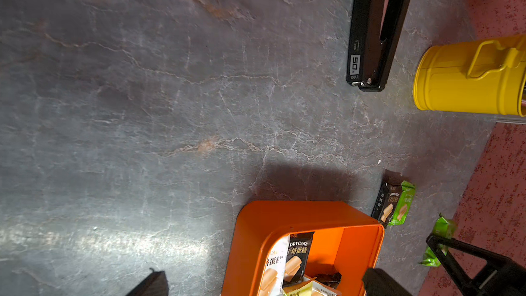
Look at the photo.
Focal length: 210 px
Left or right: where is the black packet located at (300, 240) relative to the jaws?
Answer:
right
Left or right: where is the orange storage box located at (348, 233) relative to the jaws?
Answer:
right
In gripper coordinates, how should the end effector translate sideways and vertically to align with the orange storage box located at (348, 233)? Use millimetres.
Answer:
123mm right / 144mm down
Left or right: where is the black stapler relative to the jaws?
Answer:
right
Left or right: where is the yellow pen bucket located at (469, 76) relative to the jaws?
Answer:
right
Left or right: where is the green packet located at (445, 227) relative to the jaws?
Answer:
right
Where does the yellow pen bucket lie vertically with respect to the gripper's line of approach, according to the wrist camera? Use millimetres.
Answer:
61mm up
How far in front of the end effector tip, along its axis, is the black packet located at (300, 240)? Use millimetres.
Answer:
123mm
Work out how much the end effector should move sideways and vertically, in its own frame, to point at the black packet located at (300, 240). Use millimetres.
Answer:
41mm right / 104mm down
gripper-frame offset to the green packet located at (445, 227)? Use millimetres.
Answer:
259mm right / 127mm down / 167mm forward
